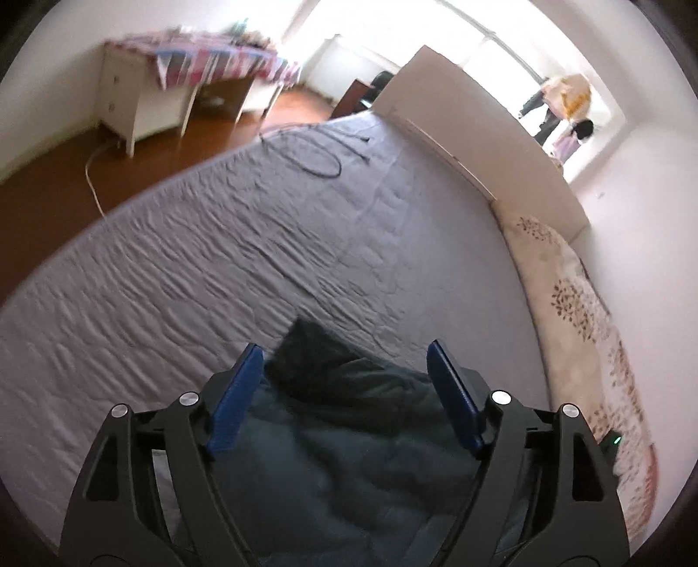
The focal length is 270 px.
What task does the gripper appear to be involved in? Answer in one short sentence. It seems to be handling or folding a dark piece of clothing laid on a bed.
Which is nearer in depth, the grey quilted bed near column 244, row 261 or the spot at pixel column 182, row 378? Use a full sentence. It looks like the spot at pixel column 182, row 378 is nearer.
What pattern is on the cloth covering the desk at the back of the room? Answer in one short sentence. The cloth has a plaid pattern with red and pale tones.
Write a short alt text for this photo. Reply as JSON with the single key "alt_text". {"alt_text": "Wrist-camera view of a black gripper with blue finger pads over a dark garment on a grey bed in a bright bedroom."}
